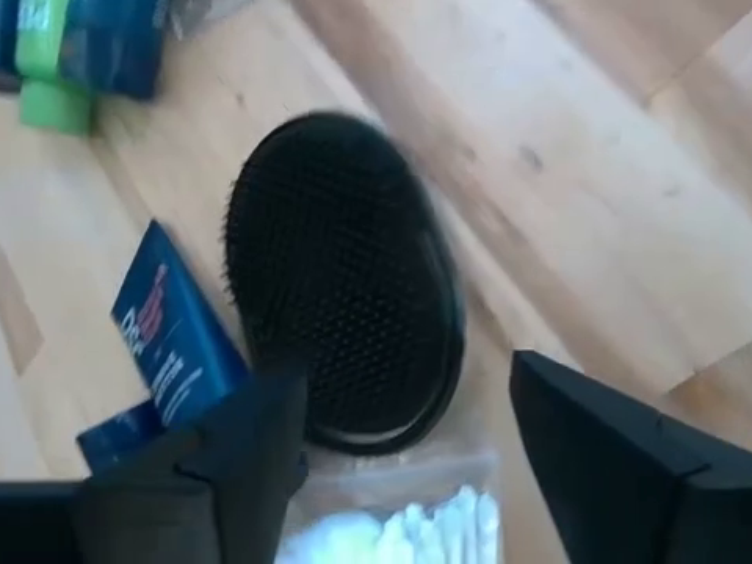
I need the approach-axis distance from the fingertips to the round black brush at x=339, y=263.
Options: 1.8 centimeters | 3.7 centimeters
3.7 centimeters
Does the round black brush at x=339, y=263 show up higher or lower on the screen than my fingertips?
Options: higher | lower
higher
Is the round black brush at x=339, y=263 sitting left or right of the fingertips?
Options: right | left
left
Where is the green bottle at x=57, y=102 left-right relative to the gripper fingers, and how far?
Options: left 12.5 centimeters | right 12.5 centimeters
left 12.5 centimeters
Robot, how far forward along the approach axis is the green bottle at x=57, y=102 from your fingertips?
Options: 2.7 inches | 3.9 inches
3.9 inches
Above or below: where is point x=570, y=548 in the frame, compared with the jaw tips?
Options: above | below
below
